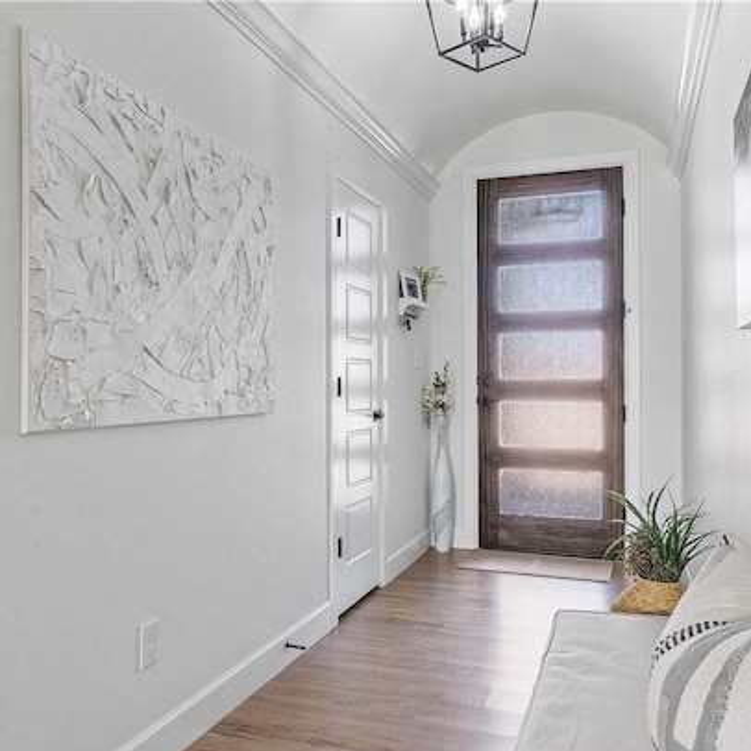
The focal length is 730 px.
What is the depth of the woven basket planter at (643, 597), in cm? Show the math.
Edges: (618, 595), (679, 601)
True span: about 17.8 cm
Span in pixels = sqrt((679 - 618)^2 + (601 - 595)^2) = 61 px
Distance = focal length * true span / span in pixels = 730 * 17.8 / 61 = 213.0 cm
